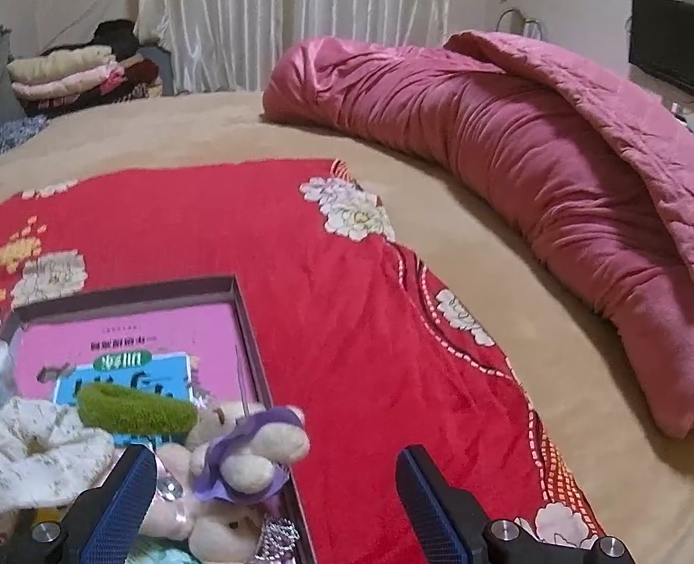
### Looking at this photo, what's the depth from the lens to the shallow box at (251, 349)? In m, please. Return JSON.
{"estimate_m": 0.289}

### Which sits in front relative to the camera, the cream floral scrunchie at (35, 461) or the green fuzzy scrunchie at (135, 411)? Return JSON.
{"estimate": "cream floral scrunchie"}

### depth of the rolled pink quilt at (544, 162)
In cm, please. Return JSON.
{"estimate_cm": 49.0}

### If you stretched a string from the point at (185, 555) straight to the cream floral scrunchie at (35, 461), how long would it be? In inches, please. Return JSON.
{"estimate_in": 3.5}

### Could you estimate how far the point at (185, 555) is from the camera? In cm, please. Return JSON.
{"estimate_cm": 14.5}

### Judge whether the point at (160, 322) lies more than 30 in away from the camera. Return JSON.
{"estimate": false}

